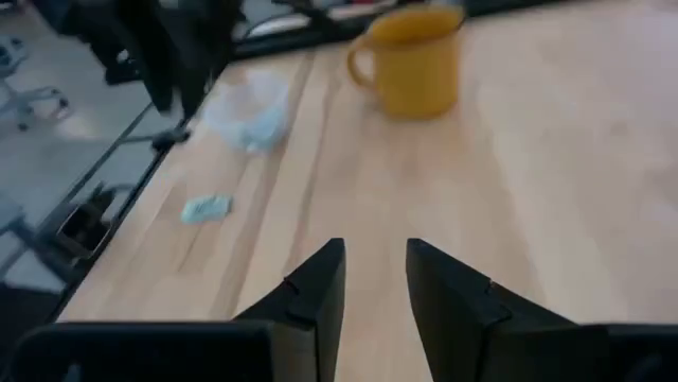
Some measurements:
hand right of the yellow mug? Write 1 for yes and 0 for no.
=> 0
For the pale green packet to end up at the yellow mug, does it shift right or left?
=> right
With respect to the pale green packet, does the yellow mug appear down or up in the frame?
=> up
